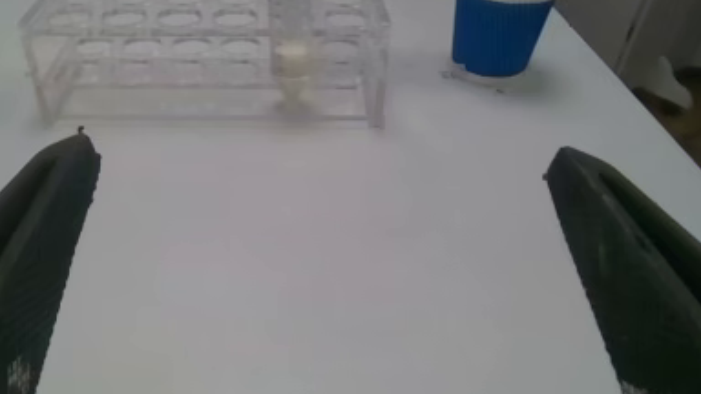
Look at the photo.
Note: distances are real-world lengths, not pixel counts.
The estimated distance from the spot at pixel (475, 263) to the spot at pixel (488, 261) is 7 mm.
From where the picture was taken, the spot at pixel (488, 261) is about 328 mm away.
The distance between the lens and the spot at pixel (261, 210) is 344 mm.
